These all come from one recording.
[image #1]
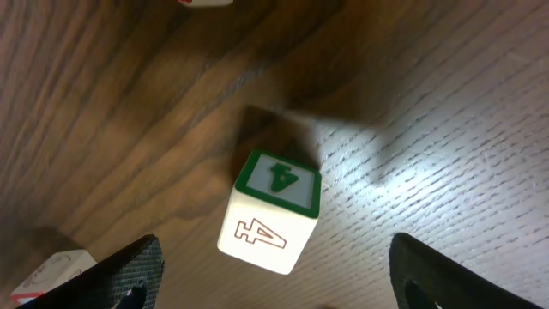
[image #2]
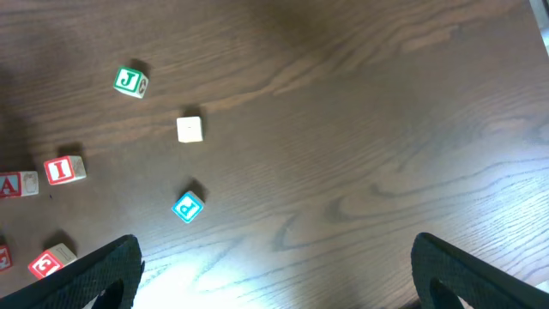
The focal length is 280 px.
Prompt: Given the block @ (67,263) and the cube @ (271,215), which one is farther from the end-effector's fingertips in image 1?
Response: the block

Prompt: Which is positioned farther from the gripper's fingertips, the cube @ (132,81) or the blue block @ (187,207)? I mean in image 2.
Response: the cube

